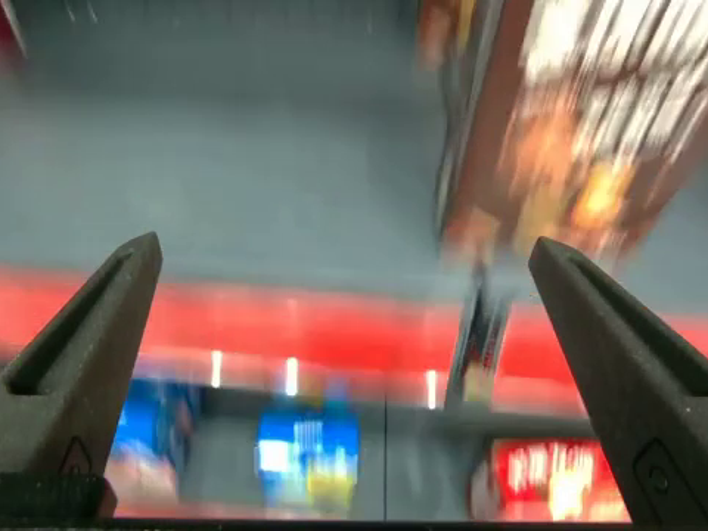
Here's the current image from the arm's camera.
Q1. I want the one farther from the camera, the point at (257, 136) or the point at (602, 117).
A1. point at (257, 136)

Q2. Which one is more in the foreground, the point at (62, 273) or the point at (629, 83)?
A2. point at (629, 83)

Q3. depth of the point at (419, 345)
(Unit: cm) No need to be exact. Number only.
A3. 22

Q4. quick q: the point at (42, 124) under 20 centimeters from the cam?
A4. Nope

